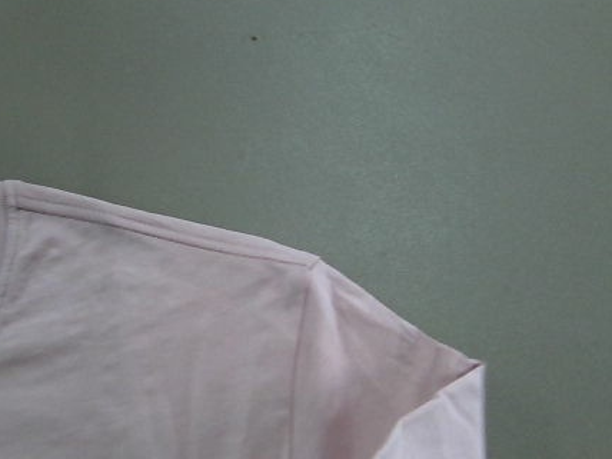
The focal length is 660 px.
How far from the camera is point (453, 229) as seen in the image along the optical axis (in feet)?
0.927

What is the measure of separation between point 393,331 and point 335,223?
53mm

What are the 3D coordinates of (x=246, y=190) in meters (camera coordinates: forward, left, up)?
(0.287, 0.026, 0.017)

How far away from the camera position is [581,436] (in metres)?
0.245

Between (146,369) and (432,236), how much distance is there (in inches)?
5.06

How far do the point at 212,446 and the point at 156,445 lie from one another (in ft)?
0.066

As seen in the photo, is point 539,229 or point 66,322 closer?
point 66,322

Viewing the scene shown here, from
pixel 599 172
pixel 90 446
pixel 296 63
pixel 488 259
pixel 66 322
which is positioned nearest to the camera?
pixel 90 446

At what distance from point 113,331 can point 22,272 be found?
0.152 ft

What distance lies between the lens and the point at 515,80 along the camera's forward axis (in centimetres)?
32.0

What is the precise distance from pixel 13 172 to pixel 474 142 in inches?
8.05

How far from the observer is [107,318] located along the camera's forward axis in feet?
0.846

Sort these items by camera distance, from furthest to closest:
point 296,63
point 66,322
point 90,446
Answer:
point 296,63, point 66,322, point 90,446

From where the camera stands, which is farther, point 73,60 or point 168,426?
point 73,60

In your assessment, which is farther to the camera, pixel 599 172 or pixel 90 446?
pixel 599 172

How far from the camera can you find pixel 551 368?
25.6cm

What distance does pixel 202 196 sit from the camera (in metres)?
0.285

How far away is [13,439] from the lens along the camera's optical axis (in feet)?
0.775

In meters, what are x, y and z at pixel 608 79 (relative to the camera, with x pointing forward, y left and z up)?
(0.322, -0.145, 0.072)

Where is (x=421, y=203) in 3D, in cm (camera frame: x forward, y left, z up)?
(28.7, -5.0, 1.1)

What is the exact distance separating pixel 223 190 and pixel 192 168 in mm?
18

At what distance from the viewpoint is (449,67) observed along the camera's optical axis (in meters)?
0.322

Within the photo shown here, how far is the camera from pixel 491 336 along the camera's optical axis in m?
0.261
